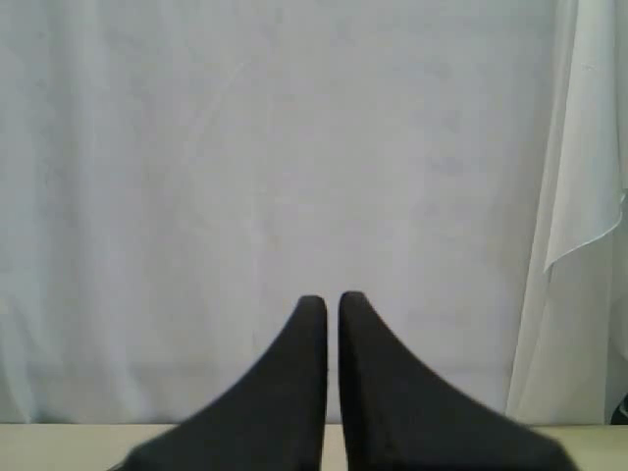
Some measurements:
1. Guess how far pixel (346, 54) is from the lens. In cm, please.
78.5 centimetres
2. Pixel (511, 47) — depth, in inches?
30.8 inches
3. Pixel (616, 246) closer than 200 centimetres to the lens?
yes
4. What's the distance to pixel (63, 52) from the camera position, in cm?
79.2 centimetres
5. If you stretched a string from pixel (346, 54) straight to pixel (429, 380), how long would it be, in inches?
30.1 inches
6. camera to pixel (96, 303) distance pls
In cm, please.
86.6 centimetres
